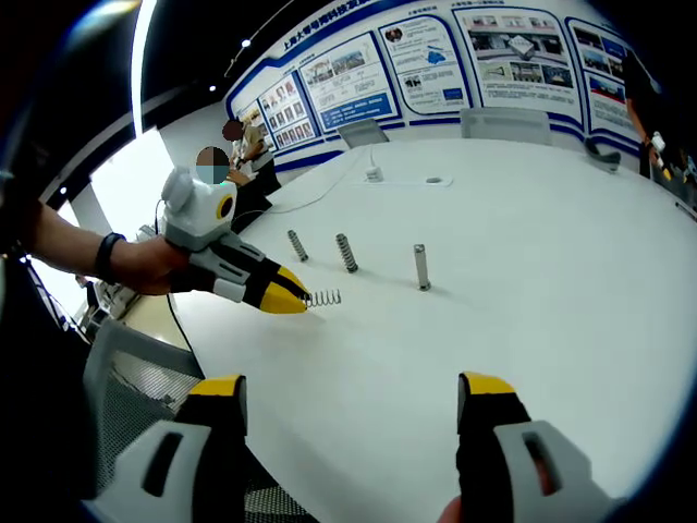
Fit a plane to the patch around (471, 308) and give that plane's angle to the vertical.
90 degrees
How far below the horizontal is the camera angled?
34 degrees
